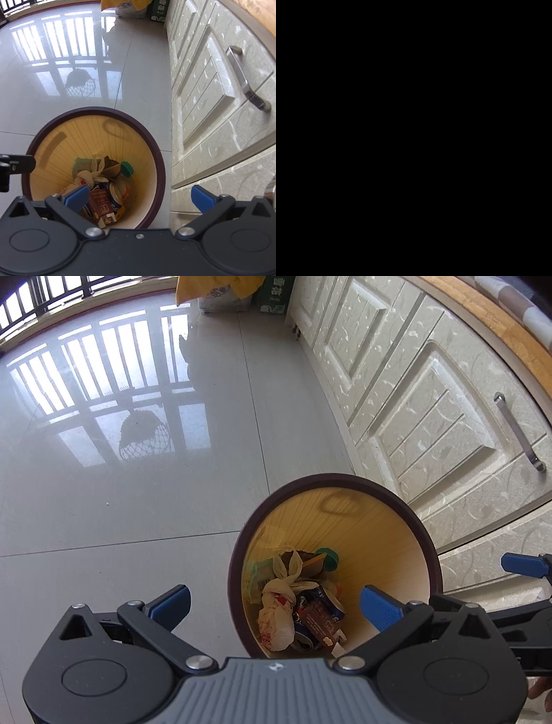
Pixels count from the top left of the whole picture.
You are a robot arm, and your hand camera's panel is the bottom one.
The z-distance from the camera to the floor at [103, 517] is forty-seven centimetres.
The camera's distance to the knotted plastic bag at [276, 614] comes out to thirty-five centimetres.
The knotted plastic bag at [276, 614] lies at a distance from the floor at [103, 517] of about forty-two centimetres.
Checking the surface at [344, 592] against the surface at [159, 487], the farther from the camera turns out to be the surface at [159, 487].
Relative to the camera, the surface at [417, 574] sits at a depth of twenty-nine centimetres.
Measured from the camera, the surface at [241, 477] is fifty-six centimetres away.
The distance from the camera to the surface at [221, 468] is fifty-six centimetres.
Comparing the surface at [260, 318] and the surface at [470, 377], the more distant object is the surface at [260, 318].
